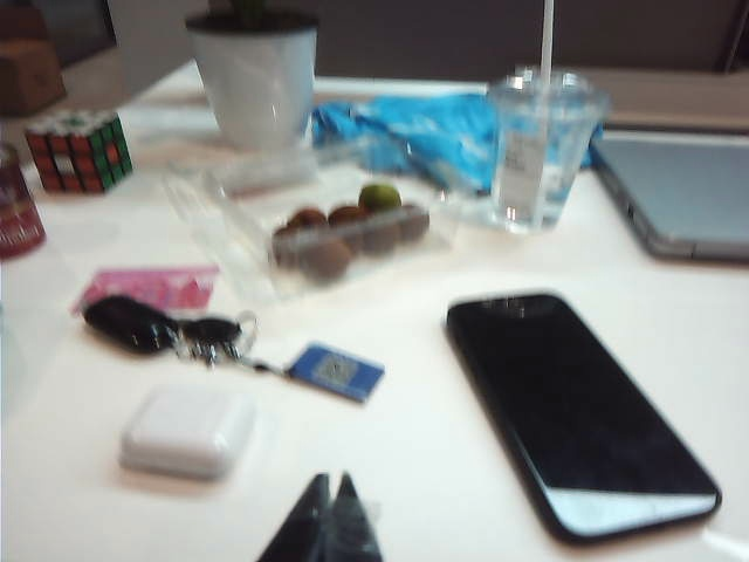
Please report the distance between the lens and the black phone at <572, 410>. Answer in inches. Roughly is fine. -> The black phone at <572, 410> sits about 11 inches away.
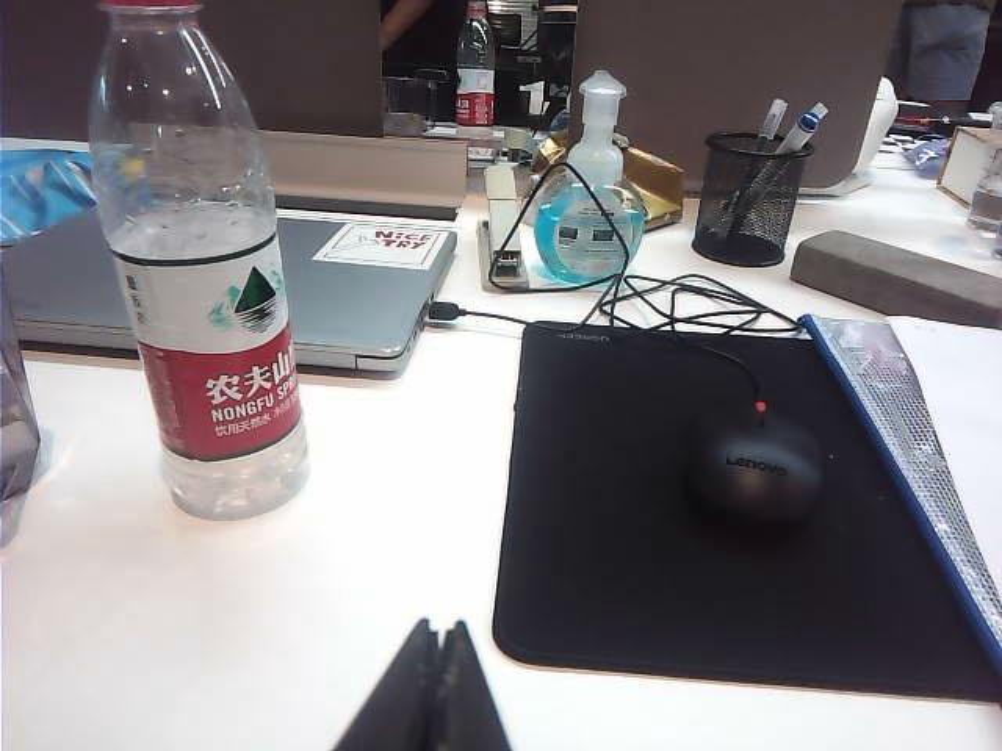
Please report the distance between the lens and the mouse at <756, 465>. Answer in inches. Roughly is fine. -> The mouse at <756, 465> sits about 13 inches away.
